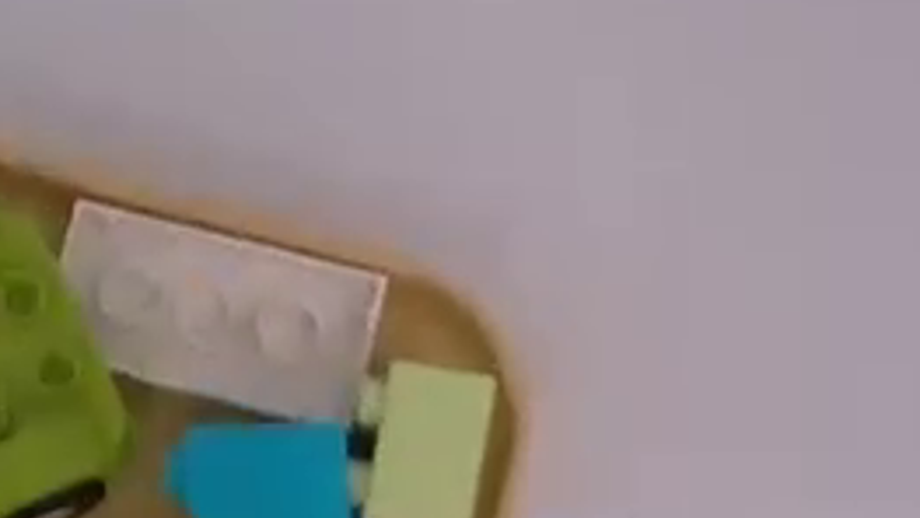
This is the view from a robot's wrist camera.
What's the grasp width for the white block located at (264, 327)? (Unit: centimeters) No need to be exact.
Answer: around 3 cm
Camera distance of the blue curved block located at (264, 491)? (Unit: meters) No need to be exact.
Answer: around 0.25 m
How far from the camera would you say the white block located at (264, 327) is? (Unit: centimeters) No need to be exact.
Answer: around 27 cm
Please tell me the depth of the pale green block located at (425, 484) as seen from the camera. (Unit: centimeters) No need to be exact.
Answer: around 25 cm
